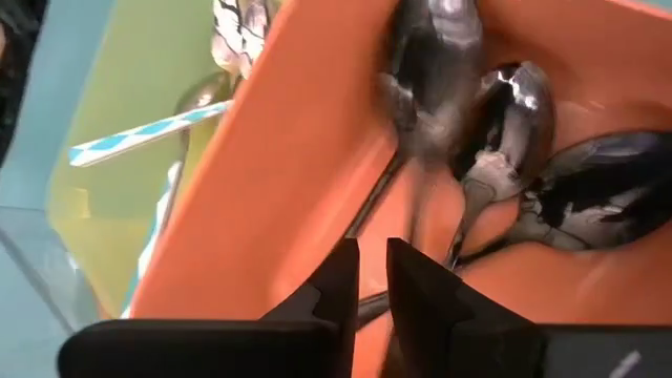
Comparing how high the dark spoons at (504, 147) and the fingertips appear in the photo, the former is higher.
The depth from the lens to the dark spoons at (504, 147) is 13 cm.
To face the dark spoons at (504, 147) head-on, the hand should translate 5 cm right and 3 cm up.
